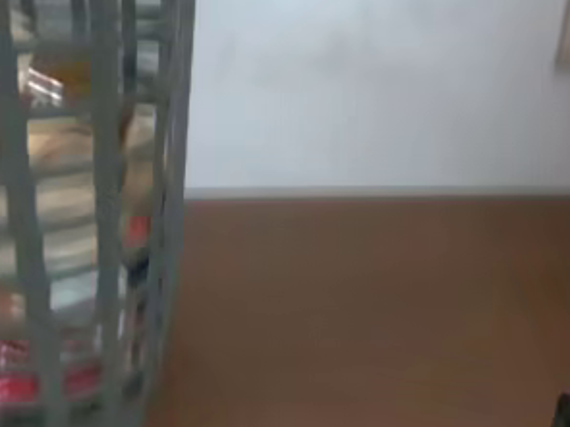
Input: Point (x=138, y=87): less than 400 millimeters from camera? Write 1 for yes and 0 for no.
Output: 1
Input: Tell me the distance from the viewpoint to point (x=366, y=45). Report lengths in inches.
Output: 23.1 inches
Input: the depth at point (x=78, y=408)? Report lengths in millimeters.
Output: 282 millimeters
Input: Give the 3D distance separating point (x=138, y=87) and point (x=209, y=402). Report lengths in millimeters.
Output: 216 millimeters
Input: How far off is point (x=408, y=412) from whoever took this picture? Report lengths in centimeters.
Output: 37.3 centimeters
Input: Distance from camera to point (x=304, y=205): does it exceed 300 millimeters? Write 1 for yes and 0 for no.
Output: 1
